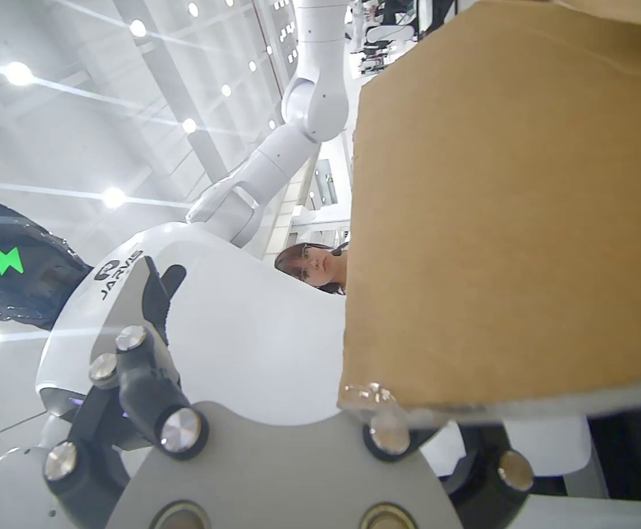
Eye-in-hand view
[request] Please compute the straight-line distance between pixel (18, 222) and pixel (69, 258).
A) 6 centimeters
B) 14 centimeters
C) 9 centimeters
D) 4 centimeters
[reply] C)
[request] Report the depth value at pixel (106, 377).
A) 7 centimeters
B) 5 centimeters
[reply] A)
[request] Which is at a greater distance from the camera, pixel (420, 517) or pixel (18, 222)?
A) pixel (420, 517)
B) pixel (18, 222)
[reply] B)
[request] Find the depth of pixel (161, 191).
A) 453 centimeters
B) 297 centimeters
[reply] A)
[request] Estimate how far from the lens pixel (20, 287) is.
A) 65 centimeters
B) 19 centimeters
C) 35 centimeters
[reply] C)
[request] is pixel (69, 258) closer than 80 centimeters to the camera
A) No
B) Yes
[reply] B)
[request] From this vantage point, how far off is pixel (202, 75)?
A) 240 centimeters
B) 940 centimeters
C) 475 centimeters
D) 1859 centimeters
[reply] C)
